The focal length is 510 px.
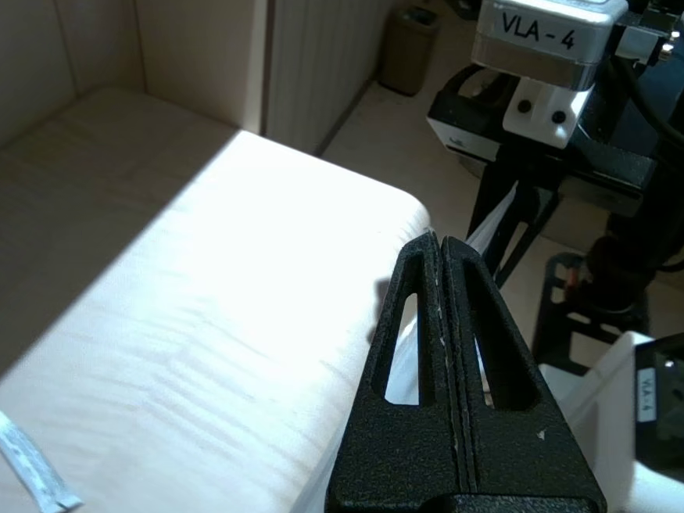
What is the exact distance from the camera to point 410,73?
2.04 meters

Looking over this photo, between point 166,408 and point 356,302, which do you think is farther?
point 356,302

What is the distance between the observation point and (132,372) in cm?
34.4

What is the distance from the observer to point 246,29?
0.46 m

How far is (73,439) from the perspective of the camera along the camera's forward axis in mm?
311

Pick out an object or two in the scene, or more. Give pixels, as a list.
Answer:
- bag (404,356)

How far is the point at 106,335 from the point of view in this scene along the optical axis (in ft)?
1.18

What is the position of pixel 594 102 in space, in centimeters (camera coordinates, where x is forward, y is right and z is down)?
(22.6, 11.7, -7.1)

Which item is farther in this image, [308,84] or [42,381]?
[308,84]

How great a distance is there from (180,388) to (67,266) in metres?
0.13

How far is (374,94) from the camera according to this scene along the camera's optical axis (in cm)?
202.6

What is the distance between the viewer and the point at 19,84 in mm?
459

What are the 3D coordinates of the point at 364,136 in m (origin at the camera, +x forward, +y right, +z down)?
(1.832, 0.086, -0.426)

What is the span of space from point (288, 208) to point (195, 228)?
0.270ft

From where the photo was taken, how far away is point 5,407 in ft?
1.04

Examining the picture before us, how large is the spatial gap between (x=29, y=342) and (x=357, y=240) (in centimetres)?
25.1

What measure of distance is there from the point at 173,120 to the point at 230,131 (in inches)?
2.22

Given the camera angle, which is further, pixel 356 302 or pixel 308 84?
pixel 308 84
